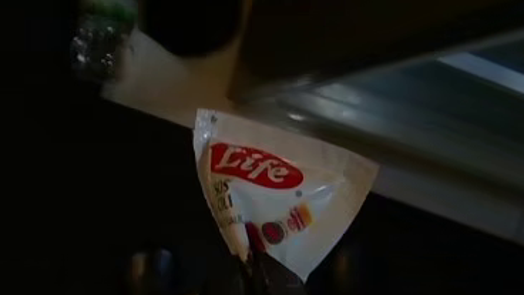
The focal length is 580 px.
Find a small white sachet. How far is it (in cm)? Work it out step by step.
Position in the image: (278, 190)
Edge pixels: (197, 171), (351, 224)
Apparent span = sqrt((351 - 197)^2 + (224 - 171)^2) = 163 px
Physical span: about 3.4 cm
Depth = focal length * physical span / apparent span = 580 * 3.4 / 163 = 12.1 cm
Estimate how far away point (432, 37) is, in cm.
28.3
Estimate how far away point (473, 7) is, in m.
0.257
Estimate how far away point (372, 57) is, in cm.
33.8
